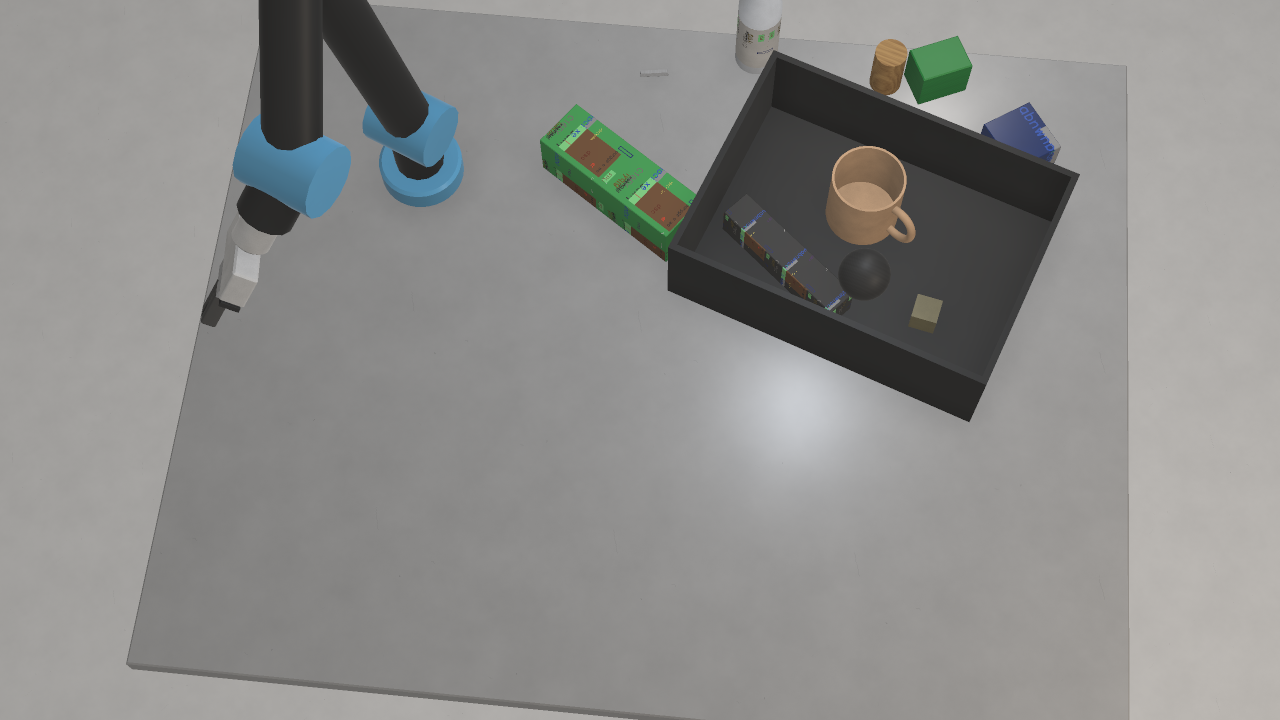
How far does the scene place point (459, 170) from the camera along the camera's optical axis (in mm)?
2230

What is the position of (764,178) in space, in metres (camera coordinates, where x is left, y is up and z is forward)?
(-0.158, 0.230, 2.253)

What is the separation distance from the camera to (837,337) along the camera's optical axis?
2089 mm

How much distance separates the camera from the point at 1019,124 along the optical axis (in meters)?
2.233

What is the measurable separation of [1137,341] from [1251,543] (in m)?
0.367

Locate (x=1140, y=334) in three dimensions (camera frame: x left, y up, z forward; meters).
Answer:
(-0.810, 0.041, 2.881)

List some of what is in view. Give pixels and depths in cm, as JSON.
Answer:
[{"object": "box", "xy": [616, 179], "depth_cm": 217.8}, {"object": "cylinder", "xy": [888, 66], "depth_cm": 223.8}]

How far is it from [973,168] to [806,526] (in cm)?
49.8

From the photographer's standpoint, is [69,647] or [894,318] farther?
[69,647]

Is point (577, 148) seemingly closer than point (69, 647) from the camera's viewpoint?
Yes

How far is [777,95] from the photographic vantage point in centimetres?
226.3

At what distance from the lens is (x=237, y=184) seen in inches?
89.02

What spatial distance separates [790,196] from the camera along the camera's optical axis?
224.3 centimetres

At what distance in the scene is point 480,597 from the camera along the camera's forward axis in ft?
6.727

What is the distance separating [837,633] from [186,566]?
29.78 inches

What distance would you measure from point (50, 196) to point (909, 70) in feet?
4.988

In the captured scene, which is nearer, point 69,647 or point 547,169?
point 547,169

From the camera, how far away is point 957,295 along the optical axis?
218.8 cm
